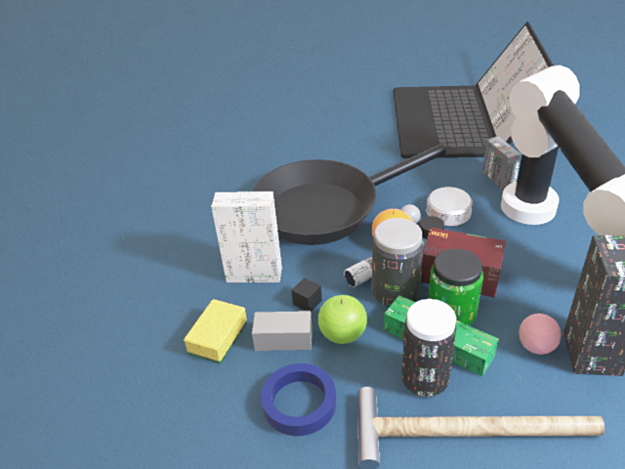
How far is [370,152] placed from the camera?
1383mm

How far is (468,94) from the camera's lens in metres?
1.54

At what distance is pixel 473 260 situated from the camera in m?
0.94

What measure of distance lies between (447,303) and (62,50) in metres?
1.49

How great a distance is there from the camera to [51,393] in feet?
3.07

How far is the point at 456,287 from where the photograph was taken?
925 mm

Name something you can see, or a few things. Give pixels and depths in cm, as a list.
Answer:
- box [282, 330]: 94.8 cm
- laptop [468, 105]: 149.6 cm
- cap [430, 223]: 115.2 cm
- jar [428, 347]: 81.7 cm

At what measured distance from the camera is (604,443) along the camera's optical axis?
2.689 feet

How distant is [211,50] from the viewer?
1842 mm

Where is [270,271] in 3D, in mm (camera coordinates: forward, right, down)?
(1070, -72, 62)

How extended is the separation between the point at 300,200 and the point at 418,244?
363 mm

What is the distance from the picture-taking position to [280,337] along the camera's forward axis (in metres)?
0.95

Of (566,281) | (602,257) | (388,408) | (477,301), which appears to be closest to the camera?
(602,257)

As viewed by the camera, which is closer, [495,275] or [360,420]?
[360,420]

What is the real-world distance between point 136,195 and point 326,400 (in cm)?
65.6

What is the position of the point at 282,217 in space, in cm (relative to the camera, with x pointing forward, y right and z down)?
(121.8, -5.7, -3.3)

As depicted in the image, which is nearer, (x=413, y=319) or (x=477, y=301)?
(x=413, y=319)

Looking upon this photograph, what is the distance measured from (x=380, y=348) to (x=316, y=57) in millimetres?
1056
